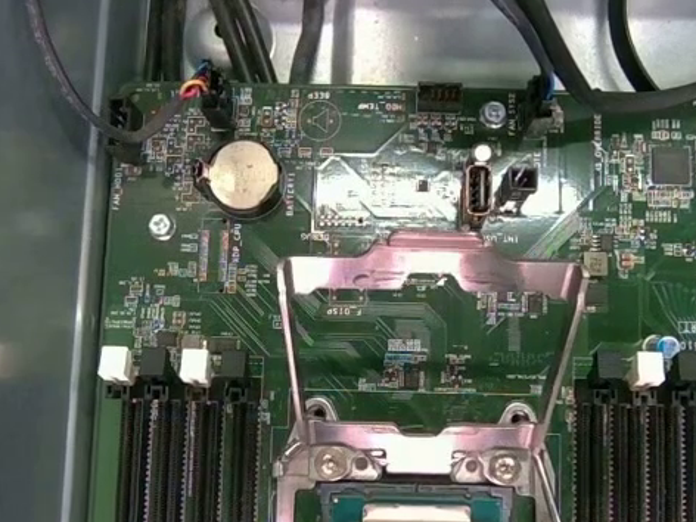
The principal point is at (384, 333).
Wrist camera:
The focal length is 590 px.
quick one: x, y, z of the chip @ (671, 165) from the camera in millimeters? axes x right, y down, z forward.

[83, -49, 168]

